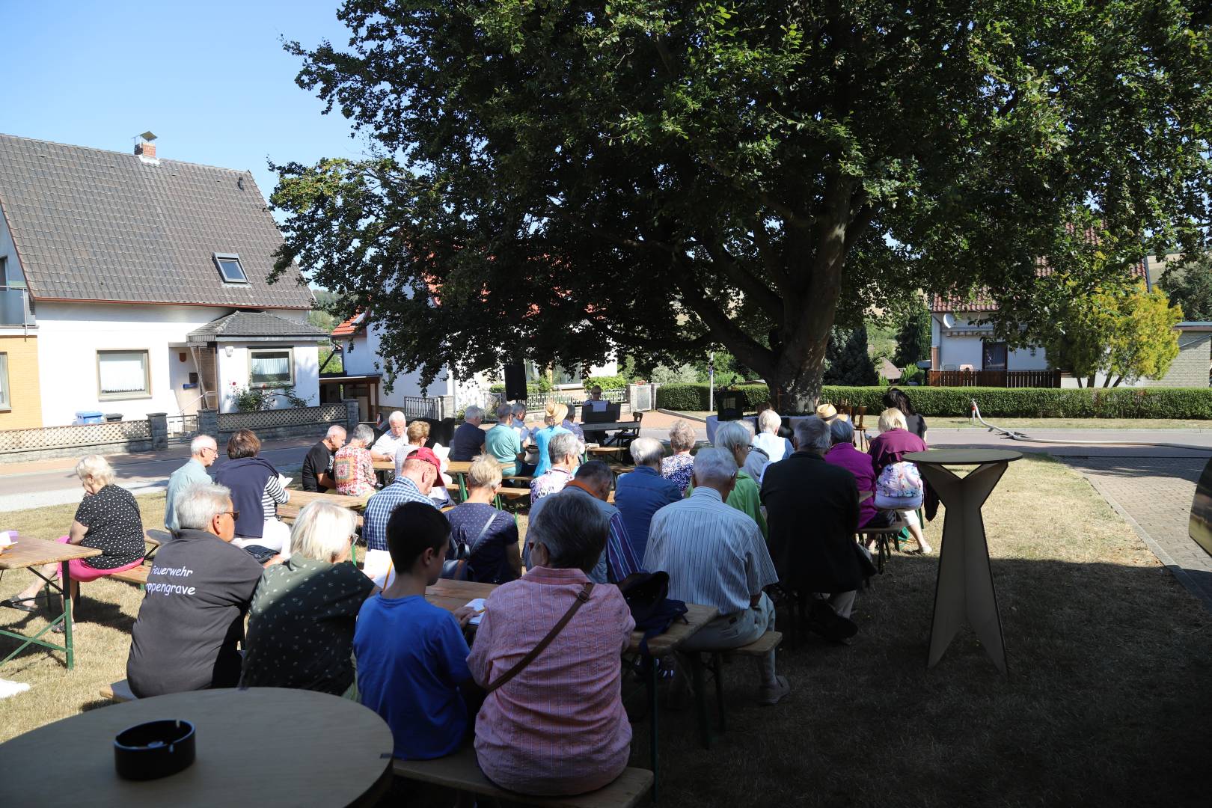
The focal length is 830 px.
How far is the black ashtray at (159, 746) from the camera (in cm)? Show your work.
Edge pixels: (114, 750), (196, 750)
True size ~ 20.2 cm
Size in pixels = 196 - 114 = 82 px
Distance = focal length * true size / size in pixels = 830 * 20.2 / 82 = 204.5 cm
